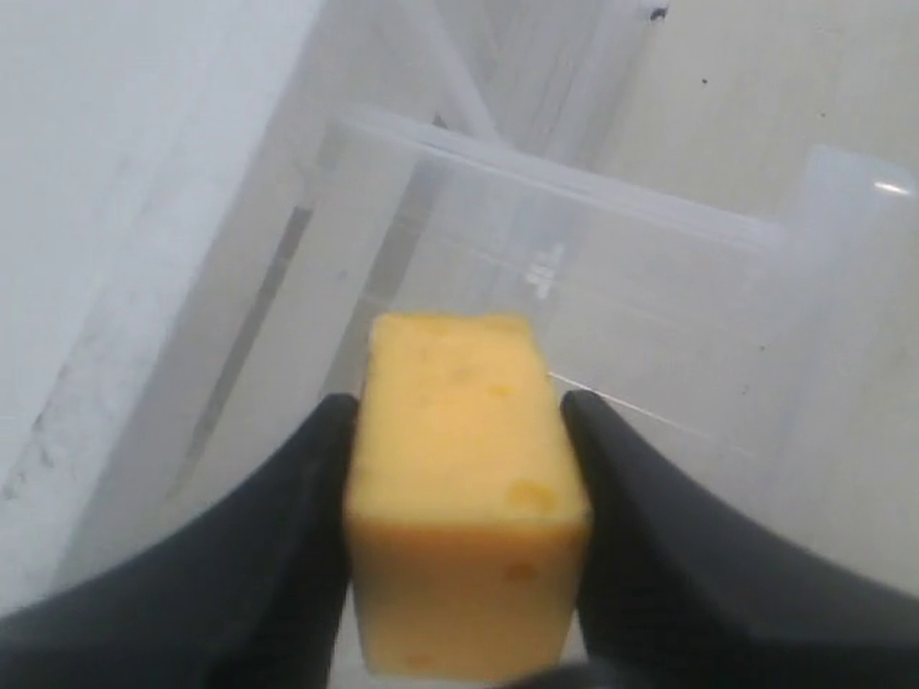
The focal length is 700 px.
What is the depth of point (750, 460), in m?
0.31
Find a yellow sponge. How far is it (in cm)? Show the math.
Location: (463, 488)
Edges: (345, 494), (588, 500)
Span in pixels = √((588 - 345)² + (500 - 494)²) = 243 px
Physical span ≈ 3.2 cm
Depth = focal length × physical span / span in pixels = 700 × 3.2 / 243 = 9.2 cm
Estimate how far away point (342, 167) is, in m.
0.19
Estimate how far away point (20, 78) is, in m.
0.18
